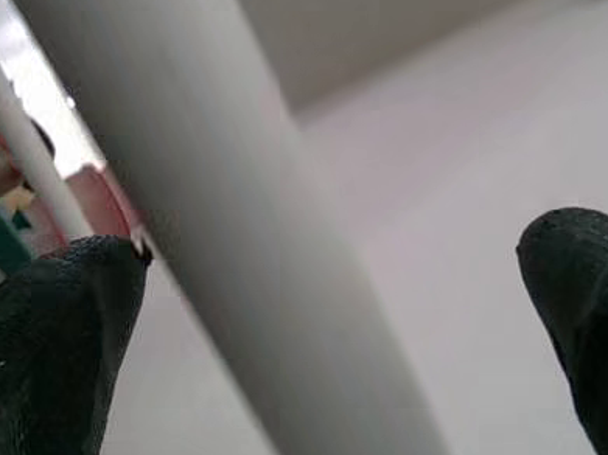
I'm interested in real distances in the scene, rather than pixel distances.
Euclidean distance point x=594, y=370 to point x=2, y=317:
3 in
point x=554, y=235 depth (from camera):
4 in
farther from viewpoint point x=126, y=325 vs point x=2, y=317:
point x=126, y=325
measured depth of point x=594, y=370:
3 in
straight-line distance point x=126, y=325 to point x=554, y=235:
3 in
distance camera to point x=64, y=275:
3 in
